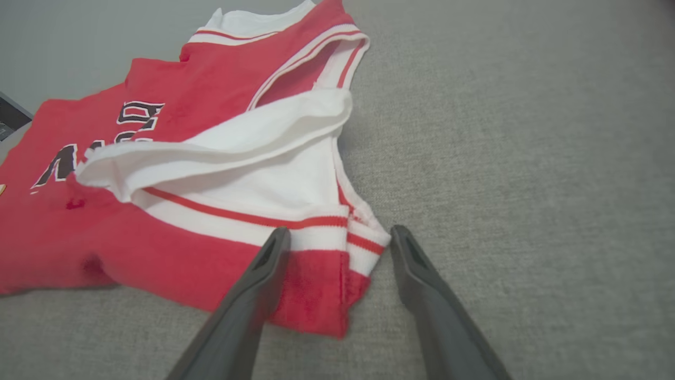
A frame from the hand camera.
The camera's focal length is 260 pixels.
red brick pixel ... red brick not found
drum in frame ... no
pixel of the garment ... (184, 106)
